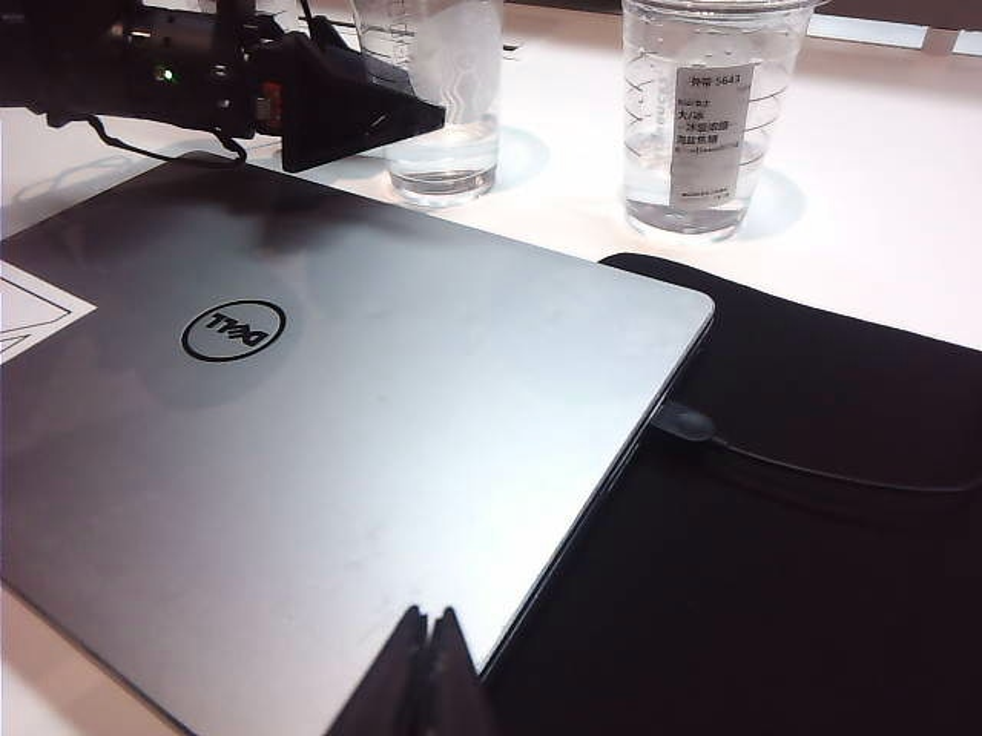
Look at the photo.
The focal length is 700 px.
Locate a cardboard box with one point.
I can't see the cardboard box here.
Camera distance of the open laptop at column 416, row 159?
I can't tell, because I don't see any open laptop.
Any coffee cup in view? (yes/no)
yes
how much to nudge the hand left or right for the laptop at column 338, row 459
left 46 millimetres
